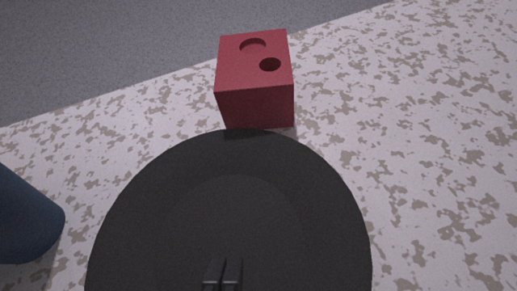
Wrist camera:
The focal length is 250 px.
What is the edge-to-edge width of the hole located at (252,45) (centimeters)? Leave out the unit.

2.9

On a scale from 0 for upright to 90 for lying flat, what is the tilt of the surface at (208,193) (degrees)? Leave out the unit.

90

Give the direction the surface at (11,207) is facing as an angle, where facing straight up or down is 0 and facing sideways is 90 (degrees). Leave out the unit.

82

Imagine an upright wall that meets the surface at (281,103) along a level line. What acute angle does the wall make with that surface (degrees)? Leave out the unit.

0

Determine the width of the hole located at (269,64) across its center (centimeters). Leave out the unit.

2.2

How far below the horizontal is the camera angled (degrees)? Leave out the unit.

55

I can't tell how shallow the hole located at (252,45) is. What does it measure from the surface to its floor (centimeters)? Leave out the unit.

0.6

